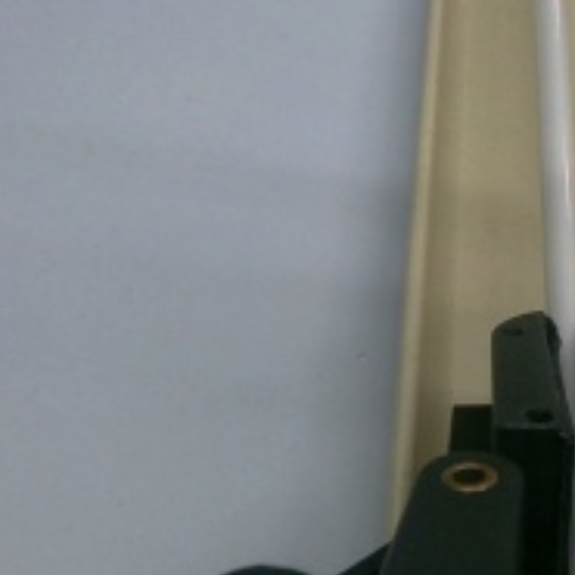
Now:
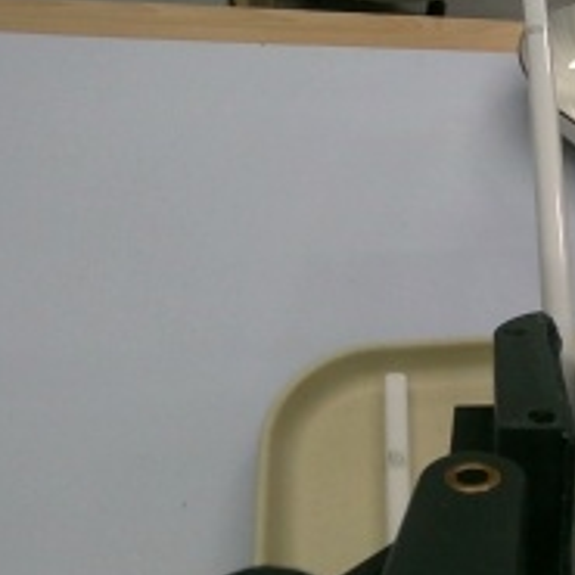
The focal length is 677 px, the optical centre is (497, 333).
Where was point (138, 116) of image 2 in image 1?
out of view
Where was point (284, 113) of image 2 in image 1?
out of view
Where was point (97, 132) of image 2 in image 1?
out of view
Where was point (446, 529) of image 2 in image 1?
on the gripper
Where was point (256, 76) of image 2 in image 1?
out of view
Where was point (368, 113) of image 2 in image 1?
out of view
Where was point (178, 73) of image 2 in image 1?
out of view
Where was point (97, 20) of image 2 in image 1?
out of view
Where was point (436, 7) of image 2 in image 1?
out of view
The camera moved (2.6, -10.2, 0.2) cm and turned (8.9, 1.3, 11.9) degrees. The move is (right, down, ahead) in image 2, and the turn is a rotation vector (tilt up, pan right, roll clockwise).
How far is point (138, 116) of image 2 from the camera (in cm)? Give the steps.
Same point in image 1: out of view, so can't triangulate
Depth by eye: about 30.7 cm
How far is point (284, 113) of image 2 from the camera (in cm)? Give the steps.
Same point in image 1: out of view, so can't triangulate
Depth by eye: about 32.4 cm
